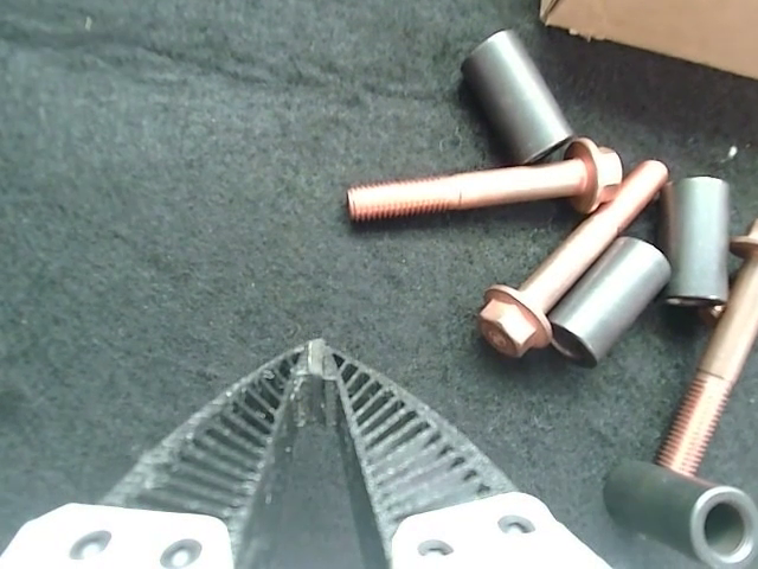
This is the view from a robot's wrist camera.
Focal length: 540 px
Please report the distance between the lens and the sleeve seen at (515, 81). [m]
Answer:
around 0.148 m
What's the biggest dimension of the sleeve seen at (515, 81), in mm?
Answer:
around 36 mm
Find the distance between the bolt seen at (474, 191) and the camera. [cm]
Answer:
around 14.7 cm
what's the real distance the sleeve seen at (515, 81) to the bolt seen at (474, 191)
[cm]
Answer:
around 3.2 cm
